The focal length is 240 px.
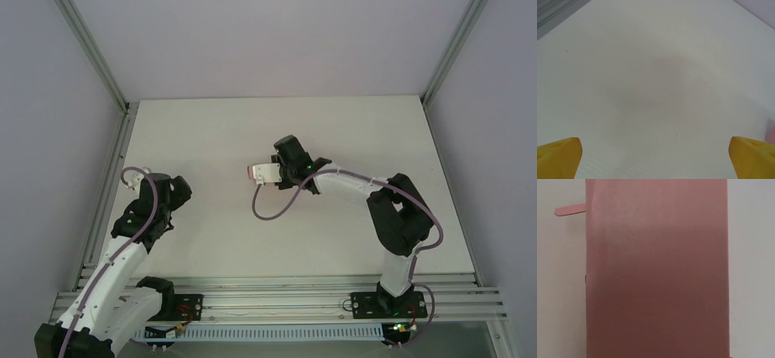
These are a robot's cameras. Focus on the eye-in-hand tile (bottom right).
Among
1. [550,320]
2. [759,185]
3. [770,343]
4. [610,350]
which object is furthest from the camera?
[770,343]

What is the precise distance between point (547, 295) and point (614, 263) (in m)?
0.094

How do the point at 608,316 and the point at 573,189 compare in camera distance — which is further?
the point at 573,189

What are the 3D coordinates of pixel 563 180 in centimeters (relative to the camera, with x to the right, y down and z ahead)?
(-5.3, -5.0, 14.1)

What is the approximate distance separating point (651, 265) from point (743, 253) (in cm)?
22.9

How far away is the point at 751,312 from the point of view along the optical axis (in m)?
0.292

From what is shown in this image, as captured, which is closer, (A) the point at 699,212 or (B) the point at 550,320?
(A) the point at 699,212

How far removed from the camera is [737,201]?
0.832ft

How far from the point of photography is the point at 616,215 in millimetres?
63

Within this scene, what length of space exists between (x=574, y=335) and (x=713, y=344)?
111 mm

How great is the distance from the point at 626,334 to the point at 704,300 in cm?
2.3

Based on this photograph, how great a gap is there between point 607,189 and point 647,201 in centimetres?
1.1

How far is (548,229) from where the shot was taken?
138mm

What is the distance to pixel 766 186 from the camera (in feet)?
0.952

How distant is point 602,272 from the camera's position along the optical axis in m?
0.062

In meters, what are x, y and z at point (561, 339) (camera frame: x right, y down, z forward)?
(-0.057, 0.043, 0.146)

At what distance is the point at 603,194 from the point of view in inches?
2.48

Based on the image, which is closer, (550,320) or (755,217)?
(550,320)

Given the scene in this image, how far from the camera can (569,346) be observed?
149 mm

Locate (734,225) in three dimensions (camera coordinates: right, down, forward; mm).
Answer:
(81, -44, 253)

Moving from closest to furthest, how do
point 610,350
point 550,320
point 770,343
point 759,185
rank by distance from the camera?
point 610,350 < point 550,320 < point 759,185 < point 770,343

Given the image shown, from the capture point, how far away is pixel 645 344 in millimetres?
62
